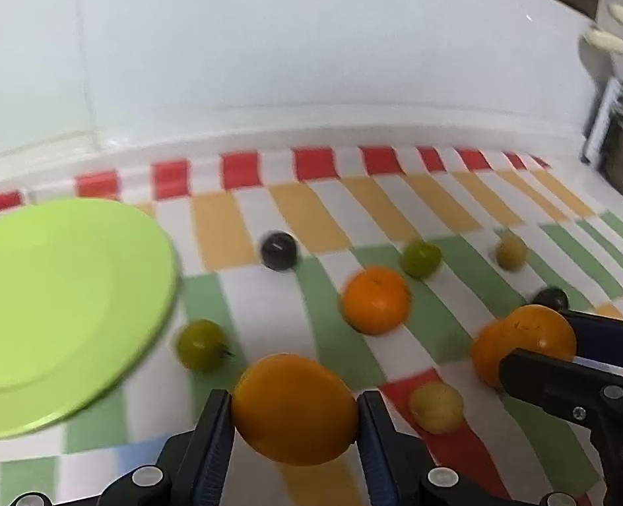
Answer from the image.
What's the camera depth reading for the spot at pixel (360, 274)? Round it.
The spot at pixel (360, 274) has a depth from the camera of 0.23 metres.
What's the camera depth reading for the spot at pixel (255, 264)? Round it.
The spot at pixel (255, 264) has a depth from the camera of 0.28 metres.
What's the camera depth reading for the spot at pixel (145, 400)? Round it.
The spot at pixel (145, 400) has a depth from the camera of 0.19 metres.
